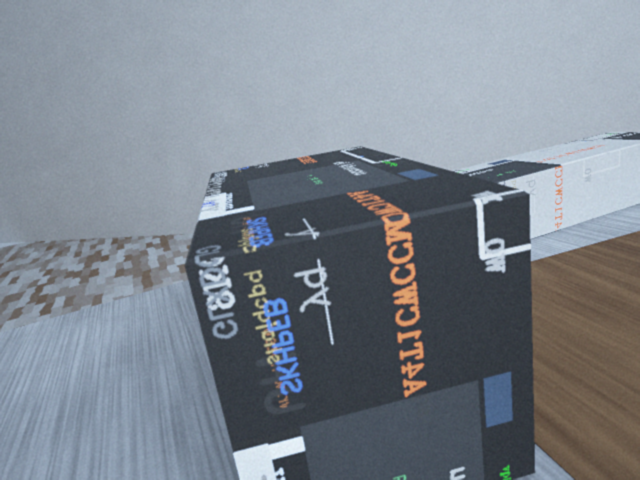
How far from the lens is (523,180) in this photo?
24.6cm

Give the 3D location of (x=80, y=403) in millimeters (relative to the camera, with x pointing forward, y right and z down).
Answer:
(172, -90, 61)

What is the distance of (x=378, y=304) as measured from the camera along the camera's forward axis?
0.298ft

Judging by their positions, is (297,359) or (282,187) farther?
(282,187)

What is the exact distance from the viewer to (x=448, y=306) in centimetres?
9.4

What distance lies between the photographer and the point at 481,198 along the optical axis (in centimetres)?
9.0

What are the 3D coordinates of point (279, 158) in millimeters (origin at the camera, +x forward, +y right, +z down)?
(2878, -254, -510)

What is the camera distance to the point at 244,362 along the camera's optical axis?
8.9 centimetres

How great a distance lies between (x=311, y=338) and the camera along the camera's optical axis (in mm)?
90

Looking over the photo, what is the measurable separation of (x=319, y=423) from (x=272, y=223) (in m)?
0.043

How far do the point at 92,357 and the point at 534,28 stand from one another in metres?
2.528

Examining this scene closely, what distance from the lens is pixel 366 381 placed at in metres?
0.095

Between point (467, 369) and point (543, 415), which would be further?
point (543, 415)

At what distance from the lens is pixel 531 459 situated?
0.110m

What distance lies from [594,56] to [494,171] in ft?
7.817

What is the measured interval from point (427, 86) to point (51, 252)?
290.1 centimetres
